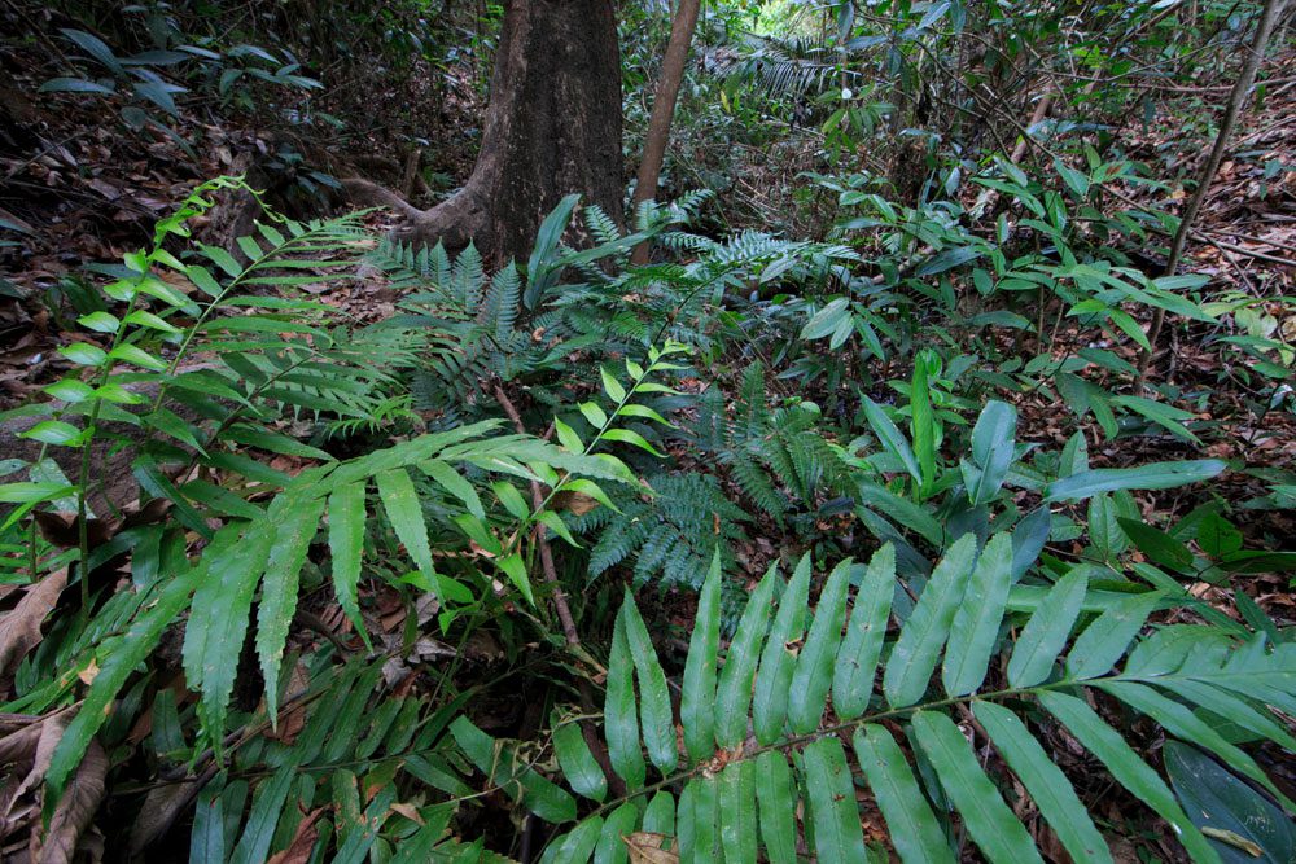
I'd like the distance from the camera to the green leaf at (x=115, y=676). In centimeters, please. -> 33.5 cm
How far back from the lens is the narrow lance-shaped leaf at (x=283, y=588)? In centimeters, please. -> 34.7 cm
